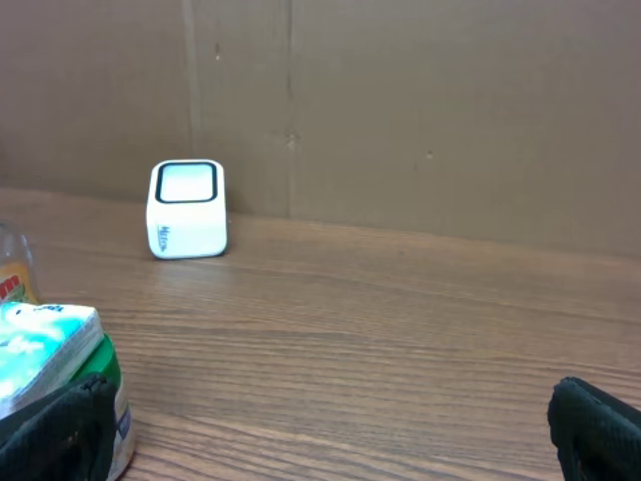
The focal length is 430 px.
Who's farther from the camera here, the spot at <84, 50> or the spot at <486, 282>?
the spot at <84, 50>
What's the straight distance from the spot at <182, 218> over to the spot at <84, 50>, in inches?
13 inches
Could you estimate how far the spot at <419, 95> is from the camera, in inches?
22 inches
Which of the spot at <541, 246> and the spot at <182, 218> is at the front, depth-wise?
the spot at <182, 218>
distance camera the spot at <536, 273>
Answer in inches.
21 inches
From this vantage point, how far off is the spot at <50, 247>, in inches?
22 inches
